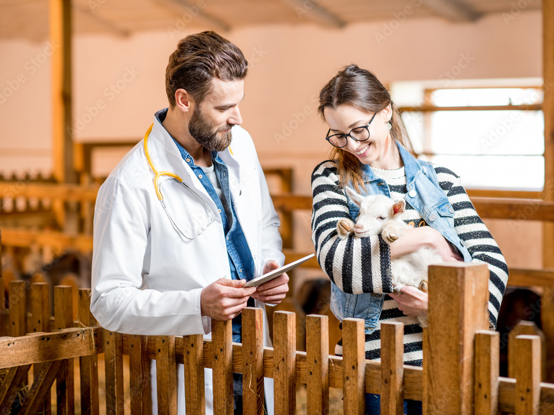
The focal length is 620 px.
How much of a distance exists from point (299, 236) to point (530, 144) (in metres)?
3.04

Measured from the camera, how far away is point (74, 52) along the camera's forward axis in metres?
9.75

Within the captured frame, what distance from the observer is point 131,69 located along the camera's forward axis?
9.33 metres

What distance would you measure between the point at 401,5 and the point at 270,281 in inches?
231

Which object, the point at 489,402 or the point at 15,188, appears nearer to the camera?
the point at 489,402

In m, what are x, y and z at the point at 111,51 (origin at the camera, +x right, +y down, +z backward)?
(-2.57, -2.43, -9.55)

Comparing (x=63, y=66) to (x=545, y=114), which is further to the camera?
(x=63, y=66)

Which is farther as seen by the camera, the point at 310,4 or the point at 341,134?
the point at 310,4

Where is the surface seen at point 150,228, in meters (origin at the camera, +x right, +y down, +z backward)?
(-0.35, 0.06, -1.69)

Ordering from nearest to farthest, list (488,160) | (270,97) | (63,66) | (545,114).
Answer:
1. (545,114)
2. (63,66)
3. (488,160)
4. (270,97)

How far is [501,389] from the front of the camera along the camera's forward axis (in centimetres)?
135

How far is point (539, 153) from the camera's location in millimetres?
6445

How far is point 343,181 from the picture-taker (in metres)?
1.71

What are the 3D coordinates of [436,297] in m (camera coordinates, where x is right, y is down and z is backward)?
(0.34, 0.19, -1.32)

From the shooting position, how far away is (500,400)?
1.35 metres

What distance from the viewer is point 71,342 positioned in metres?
1.91

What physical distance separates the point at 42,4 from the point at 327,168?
25.0 feet

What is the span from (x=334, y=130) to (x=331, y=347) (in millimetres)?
2738

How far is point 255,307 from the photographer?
6.23 ft

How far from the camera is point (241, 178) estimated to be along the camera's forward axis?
1936 millimetres

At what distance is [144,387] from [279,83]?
6.75 metres

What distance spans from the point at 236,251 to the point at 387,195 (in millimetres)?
478

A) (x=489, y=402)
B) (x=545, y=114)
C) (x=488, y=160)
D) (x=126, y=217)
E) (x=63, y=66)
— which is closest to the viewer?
(x=489, y=402)
